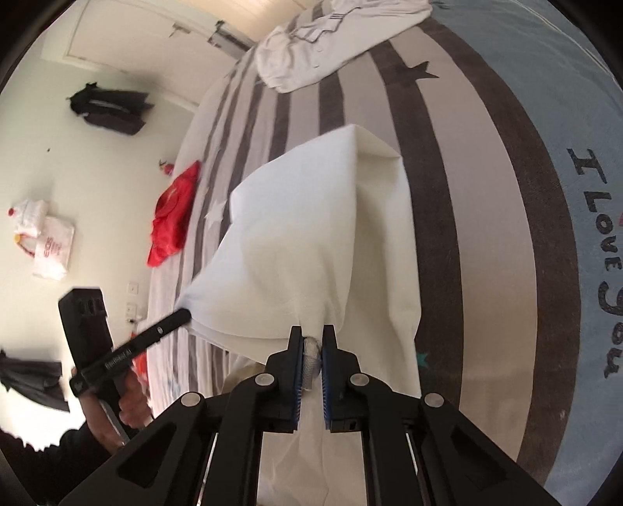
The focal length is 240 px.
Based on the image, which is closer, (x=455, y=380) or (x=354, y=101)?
(x=455, y=380)

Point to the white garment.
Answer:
(312, 241)

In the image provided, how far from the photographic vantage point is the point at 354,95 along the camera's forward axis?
263mm

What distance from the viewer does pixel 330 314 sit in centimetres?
13.1

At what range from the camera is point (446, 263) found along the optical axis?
0.170 meters

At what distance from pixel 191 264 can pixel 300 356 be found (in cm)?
45.0

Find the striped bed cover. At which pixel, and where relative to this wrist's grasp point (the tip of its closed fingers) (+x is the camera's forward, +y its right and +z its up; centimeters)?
(436, 195), offset (5.3, 11.0, 10.0)

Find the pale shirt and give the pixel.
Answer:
(323, 51)

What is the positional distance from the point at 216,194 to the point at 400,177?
0.389 metres

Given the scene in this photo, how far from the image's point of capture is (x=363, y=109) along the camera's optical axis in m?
0.249

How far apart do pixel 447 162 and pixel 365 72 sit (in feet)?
0.687

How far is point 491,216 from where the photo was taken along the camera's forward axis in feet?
0.488

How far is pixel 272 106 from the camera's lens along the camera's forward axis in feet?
1.291

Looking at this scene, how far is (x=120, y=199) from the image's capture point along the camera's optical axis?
1.716 m

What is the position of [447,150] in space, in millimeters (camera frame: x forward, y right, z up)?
(178, 130, 111)

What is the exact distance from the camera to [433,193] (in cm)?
18.4

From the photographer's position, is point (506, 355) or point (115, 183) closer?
point (506, 355)

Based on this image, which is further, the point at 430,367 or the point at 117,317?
the point at 117,317

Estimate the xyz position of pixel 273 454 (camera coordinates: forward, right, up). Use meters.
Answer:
(0.234, -0.045, -0.235)

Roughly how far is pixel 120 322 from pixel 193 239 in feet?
5.444

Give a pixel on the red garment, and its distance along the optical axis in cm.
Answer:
(175, 218), 53.1 cm
